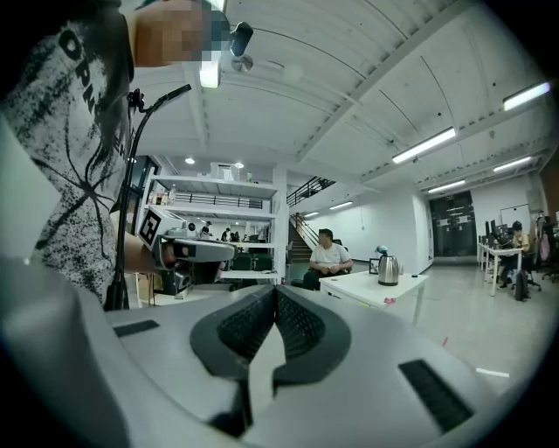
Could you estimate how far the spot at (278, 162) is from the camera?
2.59 metres
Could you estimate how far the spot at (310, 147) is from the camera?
2.22 metres
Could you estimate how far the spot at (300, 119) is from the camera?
1.77 metres
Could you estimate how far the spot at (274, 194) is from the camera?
2.44 metres
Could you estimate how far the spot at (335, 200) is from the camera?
5.49 metres
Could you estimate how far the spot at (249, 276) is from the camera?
1.67 metres
